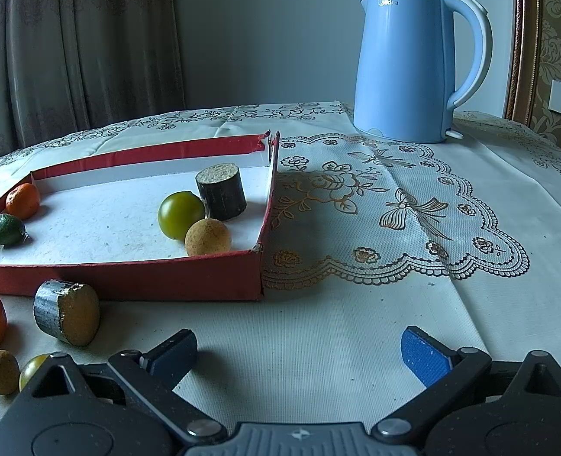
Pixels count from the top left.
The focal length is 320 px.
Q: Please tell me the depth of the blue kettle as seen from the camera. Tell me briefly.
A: Somewhere near 14.2 inches.
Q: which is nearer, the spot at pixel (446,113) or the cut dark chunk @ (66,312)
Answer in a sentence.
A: The cut dark chunk @ (66,312) is closest.
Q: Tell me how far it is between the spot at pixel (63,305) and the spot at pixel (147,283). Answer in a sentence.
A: That's roughly 2.0 inches.
